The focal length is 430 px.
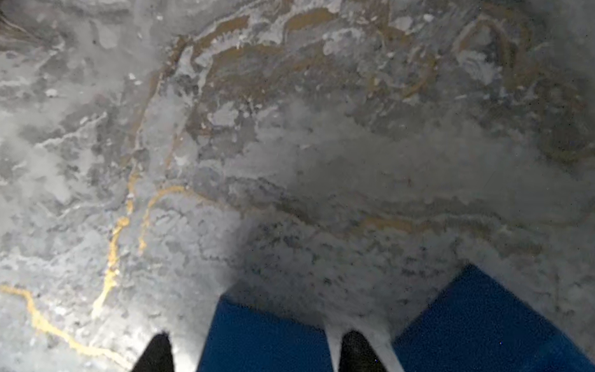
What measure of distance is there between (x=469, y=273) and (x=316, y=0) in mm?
82

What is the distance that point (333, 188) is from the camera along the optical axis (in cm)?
12.5

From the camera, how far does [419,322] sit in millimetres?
128

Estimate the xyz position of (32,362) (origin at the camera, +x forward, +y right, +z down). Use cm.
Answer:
(12.8, -7.8, 4.7)

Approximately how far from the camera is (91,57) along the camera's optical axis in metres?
0.117

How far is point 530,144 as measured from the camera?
4.93 inches

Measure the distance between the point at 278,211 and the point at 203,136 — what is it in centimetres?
2.9

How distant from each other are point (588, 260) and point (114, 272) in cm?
13.3

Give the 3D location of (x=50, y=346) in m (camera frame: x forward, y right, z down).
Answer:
(0.127, -0.073, 0.043)

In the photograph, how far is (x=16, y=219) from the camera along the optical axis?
12.2cm

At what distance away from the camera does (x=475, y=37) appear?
0.396 ft

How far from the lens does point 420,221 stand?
0.127 m

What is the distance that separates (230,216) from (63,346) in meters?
0.060

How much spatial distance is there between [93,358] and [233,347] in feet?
0.178

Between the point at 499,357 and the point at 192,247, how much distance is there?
7.8cm

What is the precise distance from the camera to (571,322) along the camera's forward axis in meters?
0.132

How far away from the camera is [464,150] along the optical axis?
0.125 m

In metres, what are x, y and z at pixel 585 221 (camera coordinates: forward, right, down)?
(0.129, 0.079, 0.008)
